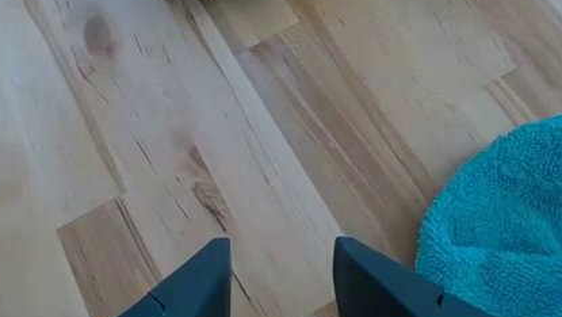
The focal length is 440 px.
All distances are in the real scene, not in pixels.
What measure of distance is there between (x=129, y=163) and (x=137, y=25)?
9.1 centimetres

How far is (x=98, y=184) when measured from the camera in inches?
9.29

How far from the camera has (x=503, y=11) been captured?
0.262 meters

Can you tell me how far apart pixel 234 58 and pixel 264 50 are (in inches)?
0.71

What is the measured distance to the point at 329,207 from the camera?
0.227 metres

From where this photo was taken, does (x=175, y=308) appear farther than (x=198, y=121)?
No

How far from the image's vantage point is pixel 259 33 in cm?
26.4

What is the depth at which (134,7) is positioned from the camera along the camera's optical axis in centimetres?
27.5

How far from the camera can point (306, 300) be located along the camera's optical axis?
0.696ft

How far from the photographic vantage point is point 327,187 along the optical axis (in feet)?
0.757

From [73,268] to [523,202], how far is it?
0.738 ft

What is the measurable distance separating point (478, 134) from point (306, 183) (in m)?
0.093

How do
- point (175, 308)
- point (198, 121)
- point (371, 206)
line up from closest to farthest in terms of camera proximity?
point (175, 308)
point (371, 206)
point (198, 121)

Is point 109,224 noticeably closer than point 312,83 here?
Yes

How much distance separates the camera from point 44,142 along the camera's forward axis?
246 mm

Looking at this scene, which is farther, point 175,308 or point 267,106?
point 267,106

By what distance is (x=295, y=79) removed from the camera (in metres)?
0.253

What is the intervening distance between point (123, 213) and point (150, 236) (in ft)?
0.067

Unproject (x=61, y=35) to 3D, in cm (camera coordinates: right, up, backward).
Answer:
(-13.9, 7.7, -27.1)

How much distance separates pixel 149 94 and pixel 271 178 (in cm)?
8.8

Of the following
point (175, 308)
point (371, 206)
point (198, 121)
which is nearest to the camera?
point (175, 308)

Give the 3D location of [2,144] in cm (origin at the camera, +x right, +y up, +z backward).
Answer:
(-16.5, 0.9, -24.7)

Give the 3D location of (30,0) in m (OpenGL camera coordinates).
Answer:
(-0.165, 0.104, -0.281)
